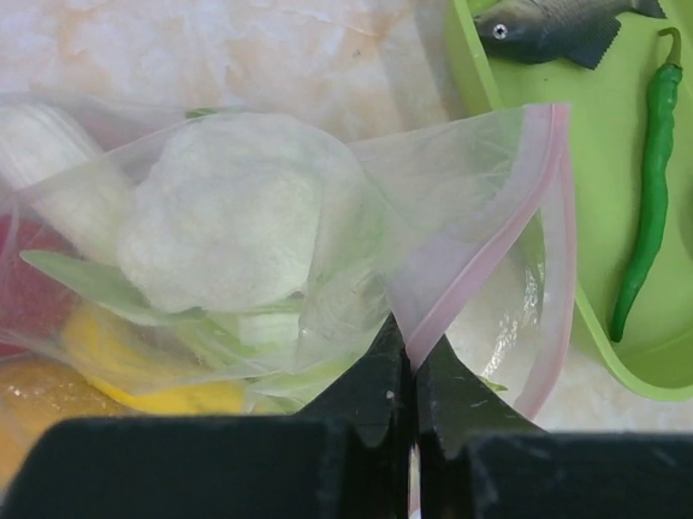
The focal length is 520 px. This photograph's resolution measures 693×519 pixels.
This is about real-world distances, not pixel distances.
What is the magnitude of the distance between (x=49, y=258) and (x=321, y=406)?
264 millimetres

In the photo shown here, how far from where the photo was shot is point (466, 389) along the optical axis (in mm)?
90

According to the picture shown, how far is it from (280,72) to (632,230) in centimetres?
30.2

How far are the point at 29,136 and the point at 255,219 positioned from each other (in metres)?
0.144

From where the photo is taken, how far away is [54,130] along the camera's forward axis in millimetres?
308

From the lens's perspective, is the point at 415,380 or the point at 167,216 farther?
the point at 167,216

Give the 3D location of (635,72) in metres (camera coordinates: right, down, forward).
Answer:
(0.251, -0.163, 0.423)

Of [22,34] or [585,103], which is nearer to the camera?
[22,34]

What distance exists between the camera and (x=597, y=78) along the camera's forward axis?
415 millimetres

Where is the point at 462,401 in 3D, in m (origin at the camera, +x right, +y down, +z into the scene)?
(0.019, 0.024, 0.085)

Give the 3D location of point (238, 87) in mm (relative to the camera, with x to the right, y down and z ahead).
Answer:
(-73, -119, 369)

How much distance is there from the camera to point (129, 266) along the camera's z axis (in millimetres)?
270

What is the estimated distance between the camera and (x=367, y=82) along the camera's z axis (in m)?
0.384

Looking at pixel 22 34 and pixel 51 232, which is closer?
pixel 51 232

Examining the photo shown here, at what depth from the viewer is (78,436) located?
3.6 cm

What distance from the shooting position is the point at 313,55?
0.380 m

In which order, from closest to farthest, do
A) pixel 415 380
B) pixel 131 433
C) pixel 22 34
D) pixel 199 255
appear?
pixel 131 433 < pixel 415 380 < pixel 199 255 < pixel 22 34

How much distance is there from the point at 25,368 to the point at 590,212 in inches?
15.58

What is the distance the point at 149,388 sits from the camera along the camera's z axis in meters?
0.300

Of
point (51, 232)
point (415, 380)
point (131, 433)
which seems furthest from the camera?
point (51, 232)

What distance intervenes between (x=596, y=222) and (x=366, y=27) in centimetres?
23.6

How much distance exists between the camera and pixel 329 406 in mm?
84

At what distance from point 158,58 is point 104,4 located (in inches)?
1.88
